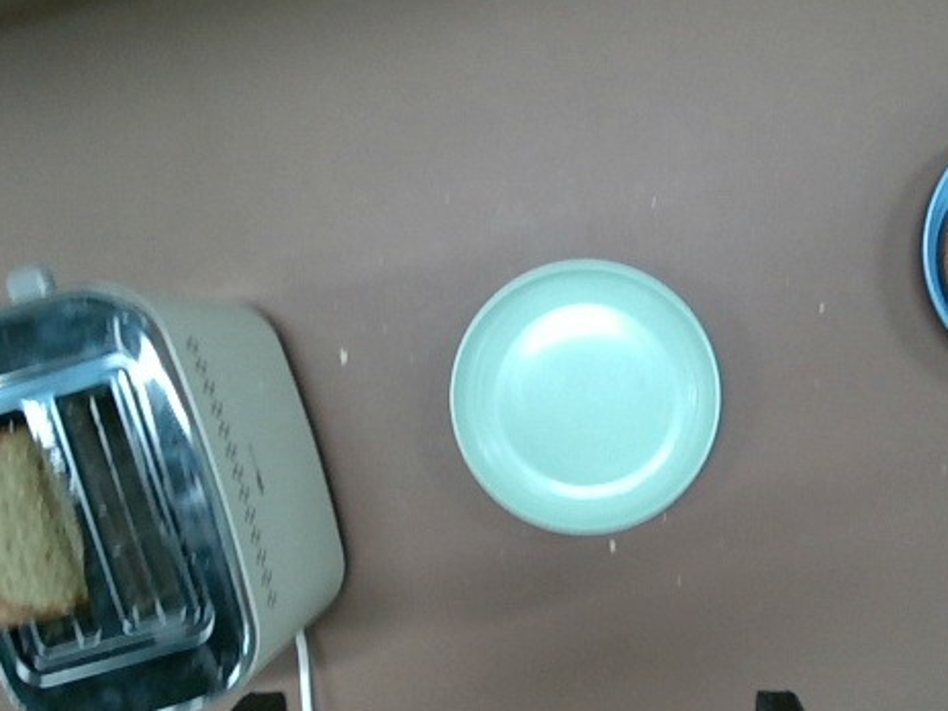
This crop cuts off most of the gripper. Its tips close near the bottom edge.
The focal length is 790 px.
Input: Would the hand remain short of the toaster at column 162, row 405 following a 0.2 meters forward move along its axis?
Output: yep
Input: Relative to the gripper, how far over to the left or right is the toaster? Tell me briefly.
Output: Estimate: 0.216 meters to the left.
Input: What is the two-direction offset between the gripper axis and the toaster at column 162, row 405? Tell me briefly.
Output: Go 0.216 meters to the left and 0.041 meters up.
